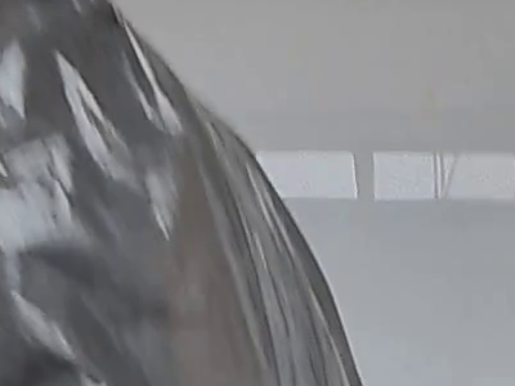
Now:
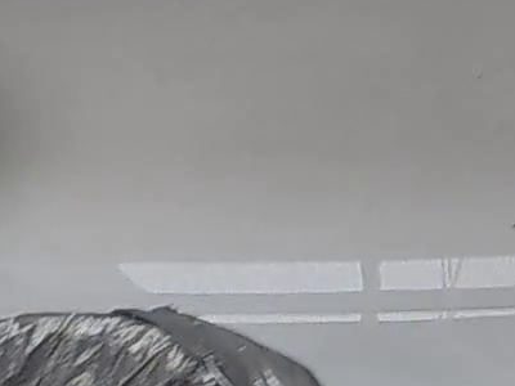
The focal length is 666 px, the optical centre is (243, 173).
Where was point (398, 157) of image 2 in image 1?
out of view
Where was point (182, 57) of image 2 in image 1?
out of view
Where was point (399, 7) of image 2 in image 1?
out of view
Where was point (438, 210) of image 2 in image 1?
out of view
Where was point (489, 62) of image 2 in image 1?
out of view
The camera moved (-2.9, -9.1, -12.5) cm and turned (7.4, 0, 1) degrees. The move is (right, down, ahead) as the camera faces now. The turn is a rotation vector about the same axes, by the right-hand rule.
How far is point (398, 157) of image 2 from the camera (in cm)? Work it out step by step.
Same point in image 1: out of view, so can't triangulate
Estimated depth ≈ 56.2 cm
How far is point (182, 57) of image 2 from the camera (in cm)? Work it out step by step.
Same point in image 1: out of view, so can't triangulate
Estimated depth ≈ 67.0 cm
